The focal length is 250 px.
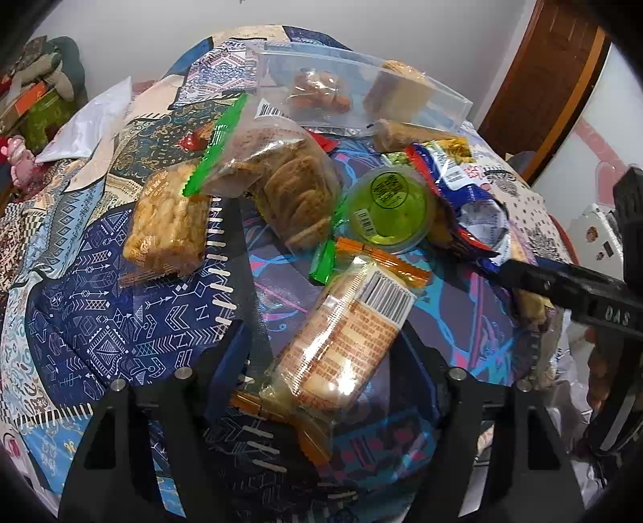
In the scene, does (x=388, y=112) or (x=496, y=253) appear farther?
(x=388, y=112)

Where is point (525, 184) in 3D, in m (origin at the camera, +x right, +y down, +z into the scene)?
(0.305, -0.113, 0.263)

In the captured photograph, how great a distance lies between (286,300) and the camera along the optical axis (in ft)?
0.417

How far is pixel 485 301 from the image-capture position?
139 mm

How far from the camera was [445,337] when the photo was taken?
0.404ft

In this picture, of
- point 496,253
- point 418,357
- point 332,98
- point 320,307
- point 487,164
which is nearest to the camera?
point 418,357

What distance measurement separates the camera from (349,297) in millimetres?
107

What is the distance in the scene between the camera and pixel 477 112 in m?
1.594

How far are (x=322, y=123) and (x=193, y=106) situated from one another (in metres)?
0.179

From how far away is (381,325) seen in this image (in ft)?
0.335

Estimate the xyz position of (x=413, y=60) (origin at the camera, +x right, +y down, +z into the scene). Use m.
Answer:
(0.620, -1.355, 1.180)

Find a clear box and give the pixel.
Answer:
(362, 87)

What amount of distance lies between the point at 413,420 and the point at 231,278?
0.123 meters

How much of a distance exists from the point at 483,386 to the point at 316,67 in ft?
0.755

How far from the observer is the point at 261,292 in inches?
5.05

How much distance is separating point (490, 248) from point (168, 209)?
0.202 meters

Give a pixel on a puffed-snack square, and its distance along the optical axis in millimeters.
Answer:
(167, 219), 118 millimeters

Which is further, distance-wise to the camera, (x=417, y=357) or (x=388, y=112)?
(x=388, y=112)

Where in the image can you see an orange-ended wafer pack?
(346, 338)

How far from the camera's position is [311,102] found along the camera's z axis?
7.43 inches

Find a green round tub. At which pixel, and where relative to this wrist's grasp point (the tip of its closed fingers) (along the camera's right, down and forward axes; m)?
(388, 209), offset (0.039, -0.064, 0.008)
